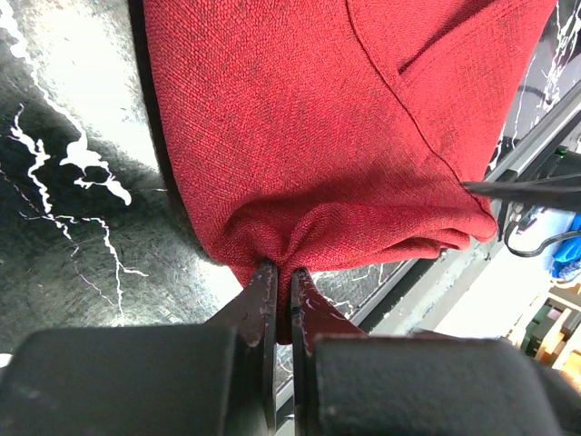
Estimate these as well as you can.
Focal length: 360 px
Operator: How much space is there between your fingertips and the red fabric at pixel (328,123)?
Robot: 6.7 cm
